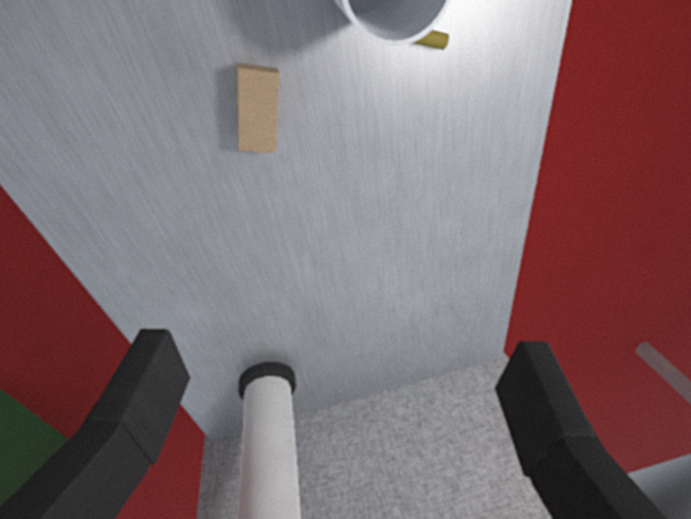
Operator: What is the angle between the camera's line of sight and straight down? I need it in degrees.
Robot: About 38 degrees
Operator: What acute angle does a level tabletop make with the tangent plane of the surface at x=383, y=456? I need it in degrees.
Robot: About 90 degrees
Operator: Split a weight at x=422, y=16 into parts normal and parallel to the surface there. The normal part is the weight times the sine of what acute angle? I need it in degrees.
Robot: About 7 degrees
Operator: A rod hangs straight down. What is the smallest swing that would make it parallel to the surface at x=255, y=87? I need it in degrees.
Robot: About 90 degrees
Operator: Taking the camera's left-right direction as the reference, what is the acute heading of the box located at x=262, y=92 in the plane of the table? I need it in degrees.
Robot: About 81 degrees
